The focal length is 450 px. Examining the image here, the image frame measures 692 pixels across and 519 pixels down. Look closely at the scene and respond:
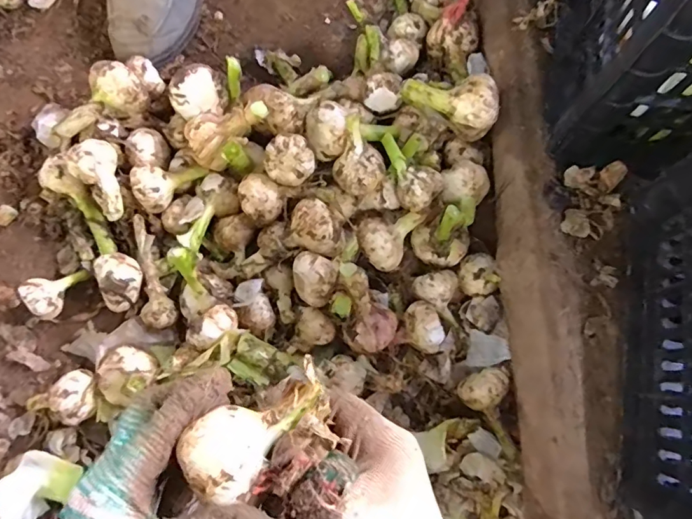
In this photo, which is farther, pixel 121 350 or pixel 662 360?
pixel 121 350

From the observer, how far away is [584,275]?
42.7 cm

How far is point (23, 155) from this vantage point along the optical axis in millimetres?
543

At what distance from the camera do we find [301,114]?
48.0 centimetres

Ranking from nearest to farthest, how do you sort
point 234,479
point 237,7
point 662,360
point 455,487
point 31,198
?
point 234,479 < point 662,360 < point 455,487 < point 31,198 < point 237,7

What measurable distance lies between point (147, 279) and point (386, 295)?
25.1 centimetres

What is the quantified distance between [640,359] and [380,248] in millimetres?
249

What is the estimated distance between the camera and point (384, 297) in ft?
1.59

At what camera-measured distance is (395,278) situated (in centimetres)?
51.1

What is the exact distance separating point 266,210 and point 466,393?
269 mm

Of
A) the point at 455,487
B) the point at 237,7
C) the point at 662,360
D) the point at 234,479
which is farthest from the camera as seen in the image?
the point at 237,7

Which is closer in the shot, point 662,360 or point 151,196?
point 662,360

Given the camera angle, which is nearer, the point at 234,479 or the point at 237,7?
the point at 234,479

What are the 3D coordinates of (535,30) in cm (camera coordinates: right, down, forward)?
(20.6, -24.8, 49.0)

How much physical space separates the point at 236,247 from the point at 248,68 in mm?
266

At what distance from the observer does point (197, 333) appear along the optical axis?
1.377 feet

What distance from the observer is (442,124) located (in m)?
0.49

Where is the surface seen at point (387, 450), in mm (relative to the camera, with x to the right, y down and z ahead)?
(22, 102, 242)

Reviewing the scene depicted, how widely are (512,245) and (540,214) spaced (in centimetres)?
4.0

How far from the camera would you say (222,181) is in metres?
0.49

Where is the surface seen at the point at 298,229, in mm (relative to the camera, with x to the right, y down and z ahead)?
(-46, -29, 443)

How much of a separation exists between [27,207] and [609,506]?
0.66 meters

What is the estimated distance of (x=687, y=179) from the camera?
36.5 centimetres
